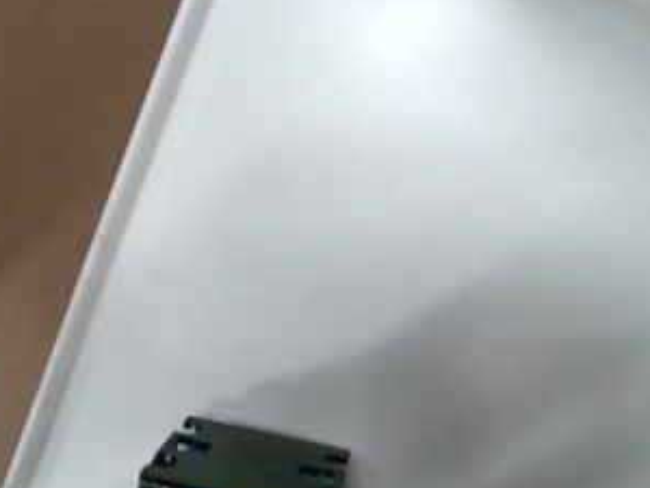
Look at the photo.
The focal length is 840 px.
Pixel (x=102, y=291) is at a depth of 16 cm.
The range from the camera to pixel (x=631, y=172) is 14 cm.
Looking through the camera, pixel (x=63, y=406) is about 17 cm away.
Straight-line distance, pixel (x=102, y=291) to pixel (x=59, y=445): 4 cm.
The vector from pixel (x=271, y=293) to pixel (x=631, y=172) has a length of 7 cm.
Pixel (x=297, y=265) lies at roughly 15 cm from the camera.
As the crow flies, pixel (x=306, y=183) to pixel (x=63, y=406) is 7 cm.
